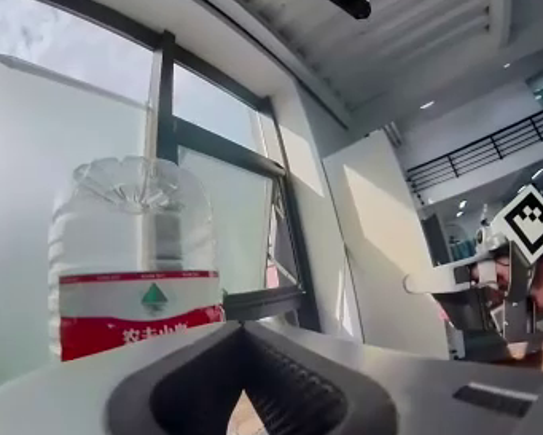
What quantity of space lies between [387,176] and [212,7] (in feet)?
4.427

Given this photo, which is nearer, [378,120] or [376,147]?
[376,147]

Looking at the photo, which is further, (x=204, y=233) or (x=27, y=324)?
(x=27, y=324)

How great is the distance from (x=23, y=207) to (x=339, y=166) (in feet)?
4.743

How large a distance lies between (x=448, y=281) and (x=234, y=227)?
38.95 inches

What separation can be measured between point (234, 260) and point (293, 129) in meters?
1.004

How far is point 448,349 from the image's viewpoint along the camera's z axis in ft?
2.949

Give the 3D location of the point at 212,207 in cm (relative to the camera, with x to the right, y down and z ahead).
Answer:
(-26.6, -4.3, 106.7)

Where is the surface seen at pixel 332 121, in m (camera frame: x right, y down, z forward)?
(0.575, -0.879, 2.131)

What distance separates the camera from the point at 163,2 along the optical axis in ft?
2.945

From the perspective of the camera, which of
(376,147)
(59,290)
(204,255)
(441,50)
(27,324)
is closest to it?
(59,290)

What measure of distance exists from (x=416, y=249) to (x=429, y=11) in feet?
6.316

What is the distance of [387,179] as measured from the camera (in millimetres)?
1182

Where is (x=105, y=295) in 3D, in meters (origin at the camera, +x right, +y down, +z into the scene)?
(-0.146, 0.072, 0.181)

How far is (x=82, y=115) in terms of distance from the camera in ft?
2.241

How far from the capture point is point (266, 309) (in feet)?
3.528

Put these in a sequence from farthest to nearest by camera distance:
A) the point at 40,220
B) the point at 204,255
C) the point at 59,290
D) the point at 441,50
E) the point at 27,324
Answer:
the point at 441,50 > the point at 40,220 > the point at 27,324 > the point at 204,255 > the point at 59,290

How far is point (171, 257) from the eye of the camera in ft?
0.752

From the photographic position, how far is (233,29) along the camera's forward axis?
1175 millimetres

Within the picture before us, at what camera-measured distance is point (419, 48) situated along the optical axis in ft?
5.851

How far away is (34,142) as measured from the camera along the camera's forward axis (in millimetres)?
533

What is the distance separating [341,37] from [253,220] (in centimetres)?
164.7
